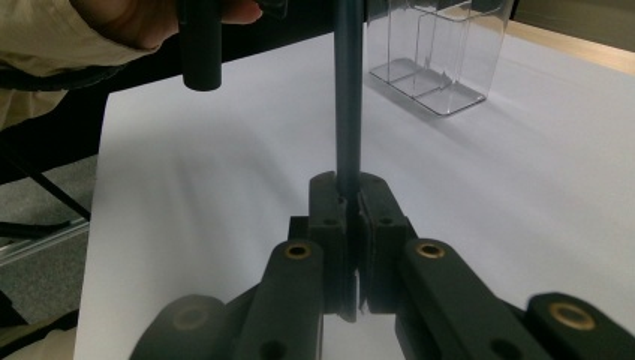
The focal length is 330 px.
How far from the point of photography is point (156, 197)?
0.889 feet

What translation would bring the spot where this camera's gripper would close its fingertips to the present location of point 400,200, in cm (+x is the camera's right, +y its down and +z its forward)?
(5.1, 0.8, 12.1)

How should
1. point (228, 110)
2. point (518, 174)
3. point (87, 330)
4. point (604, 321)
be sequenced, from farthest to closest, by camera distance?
point (228, 110)
point (518, 174)
point (87, 330)
point (604, 321)

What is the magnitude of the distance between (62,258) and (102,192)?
1199 millimetres

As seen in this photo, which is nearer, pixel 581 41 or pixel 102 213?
pixel 102 213

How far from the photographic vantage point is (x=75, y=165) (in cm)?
154.5

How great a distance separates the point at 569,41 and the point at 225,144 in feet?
1.458

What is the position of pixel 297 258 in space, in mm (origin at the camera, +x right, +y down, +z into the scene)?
(-4, 16, 66)

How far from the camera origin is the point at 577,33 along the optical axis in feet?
3.969

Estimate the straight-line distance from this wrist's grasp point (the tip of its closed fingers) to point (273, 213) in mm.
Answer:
136

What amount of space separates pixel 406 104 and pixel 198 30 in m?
0.203

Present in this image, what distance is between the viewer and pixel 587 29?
1177mm

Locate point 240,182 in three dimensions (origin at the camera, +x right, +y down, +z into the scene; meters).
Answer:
(-0.064, 0.002, 0.270)

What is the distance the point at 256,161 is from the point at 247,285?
0.121 meters

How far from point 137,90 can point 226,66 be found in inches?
4.90

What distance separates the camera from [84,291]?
0.694 ft

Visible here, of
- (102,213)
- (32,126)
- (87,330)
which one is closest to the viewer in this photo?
(87,330)

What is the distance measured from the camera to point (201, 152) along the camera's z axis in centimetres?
30.9

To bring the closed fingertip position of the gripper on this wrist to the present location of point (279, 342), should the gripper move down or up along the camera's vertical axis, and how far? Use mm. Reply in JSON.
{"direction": "down", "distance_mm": 17}

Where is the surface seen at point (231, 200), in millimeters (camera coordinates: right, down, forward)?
(-67, 16, 256)

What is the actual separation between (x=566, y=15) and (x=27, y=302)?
2.161m

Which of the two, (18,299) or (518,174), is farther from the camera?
(18,299)

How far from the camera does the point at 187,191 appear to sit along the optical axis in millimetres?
271

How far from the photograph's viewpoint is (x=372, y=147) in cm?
28.1

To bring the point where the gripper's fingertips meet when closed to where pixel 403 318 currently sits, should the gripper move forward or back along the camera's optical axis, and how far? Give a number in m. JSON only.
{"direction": "back", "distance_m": 0.039}

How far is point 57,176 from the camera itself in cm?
150.2
